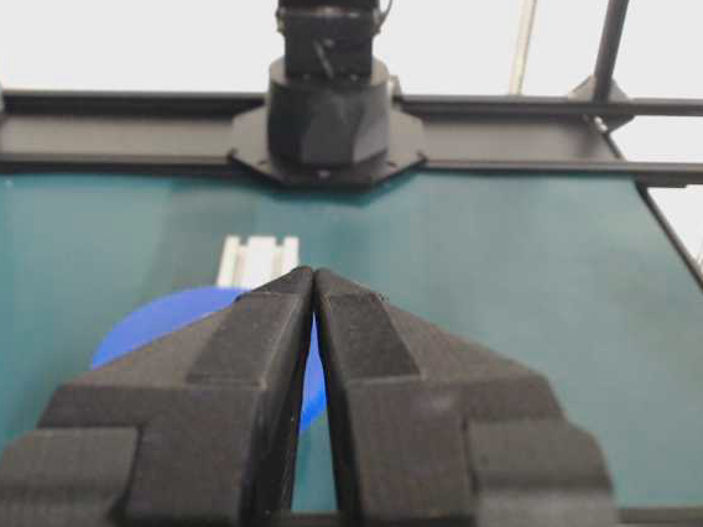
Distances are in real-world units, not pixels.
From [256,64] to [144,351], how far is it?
1139 millimetres

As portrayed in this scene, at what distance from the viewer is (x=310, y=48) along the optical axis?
0.775 m

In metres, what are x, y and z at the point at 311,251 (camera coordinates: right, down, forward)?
(-0.037, -0.011, 0.728)

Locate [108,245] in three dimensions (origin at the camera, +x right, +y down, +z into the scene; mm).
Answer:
(-225, -17, 725)

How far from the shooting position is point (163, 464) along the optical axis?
8.7 centimetres

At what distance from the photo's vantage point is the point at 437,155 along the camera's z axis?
2.977 feet

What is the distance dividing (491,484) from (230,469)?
1.12 inches

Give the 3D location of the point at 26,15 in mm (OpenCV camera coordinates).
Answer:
(-472, -360, 1125)

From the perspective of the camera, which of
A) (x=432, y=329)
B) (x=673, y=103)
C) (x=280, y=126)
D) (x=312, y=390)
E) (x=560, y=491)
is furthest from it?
(x=673, y=103)

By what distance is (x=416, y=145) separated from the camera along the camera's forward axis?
2.931 ft

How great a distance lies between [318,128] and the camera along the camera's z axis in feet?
2.644

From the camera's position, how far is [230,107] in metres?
0.991

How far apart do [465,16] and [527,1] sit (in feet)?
0.311

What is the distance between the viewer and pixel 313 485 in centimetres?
49.8

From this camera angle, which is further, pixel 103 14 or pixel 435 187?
pixel 103 14

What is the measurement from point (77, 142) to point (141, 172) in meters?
0.116

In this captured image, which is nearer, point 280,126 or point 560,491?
point 560,491

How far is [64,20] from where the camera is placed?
3.725 ft

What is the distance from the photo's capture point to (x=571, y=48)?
1.239 m

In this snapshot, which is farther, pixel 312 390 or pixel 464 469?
pixel 312 390

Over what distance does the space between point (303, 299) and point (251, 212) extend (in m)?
0.652

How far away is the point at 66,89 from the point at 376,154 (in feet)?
1.386

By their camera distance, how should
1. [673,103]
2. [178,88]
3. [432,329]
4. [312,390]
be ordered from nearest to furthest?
1. [432,329]
2. [312,390]
3. [673,103]
4. [178,88]
